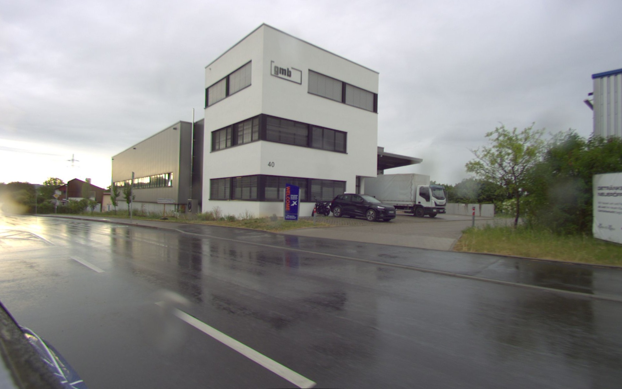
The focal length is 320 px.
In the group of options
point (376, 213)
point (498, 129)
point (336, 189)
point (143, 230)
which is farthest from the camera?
point (336, 189)

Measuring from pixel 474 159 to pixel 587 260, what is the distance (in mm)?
5460

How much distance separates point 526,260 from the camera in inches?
306

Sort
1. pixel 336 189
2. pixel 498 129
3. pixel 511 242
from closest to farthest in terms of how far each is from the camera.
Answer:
pixel 511 242 < pixel 498 129 < pixel 336 189

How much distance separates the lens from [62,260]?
8.38 meters

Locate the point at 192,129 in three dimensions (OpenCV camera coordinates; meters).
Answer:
(-10.53, -5.75, 29.92)

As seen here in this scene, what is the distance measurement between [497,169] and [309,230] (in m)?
7.83

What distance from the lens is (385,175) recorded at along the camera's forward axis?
2813cm

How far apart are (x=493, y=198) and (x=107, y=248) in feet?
151

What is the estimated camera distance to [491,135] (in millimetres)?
11023

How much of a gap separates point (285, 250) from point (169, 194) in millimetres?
18905

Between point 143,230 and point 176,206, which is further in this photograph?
point 176,206

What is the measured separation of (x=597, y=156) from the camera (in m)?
8.71

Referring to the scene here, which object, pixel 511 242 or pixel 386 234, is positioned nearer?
pixel 511 242

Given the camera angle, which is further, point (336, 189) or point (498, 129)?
point (336, 189)

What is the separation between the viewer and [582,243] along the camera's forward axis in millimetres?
8732

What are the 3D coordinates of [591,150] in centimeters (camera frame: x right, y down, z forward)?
(775, -114, 879)

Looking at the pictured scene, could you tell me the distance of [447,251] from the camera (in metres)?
8.89

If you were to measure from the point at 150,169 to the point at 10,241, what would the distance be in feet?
83.1

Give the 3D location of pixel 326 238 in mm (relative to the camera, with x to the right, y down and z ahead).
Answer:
(787, 1665, 12321)

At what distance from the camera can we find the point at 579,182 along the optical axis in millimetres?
9318

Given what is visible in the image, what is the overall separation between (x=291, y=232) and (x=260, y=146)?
300 inches

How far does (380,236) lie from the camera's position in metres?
12.1
